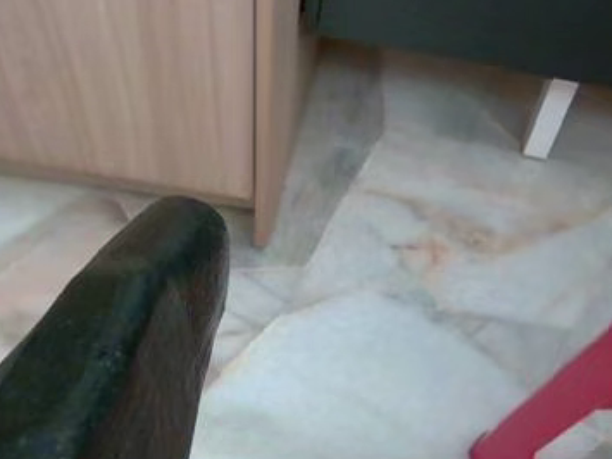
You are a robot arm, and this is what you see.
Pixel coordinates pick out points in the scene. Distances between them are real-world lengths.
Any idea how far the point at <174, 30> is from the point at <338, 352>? 0.390 m
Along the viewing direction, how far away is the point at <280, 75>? 0.726 m
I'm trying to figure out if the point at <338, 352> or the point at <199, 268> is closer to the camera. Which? The point at <199, 268>
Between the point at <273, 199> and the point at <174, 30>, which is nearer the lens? The point at <174, 30>
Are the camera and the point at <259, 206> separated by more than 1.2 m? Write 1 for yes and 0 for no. 0
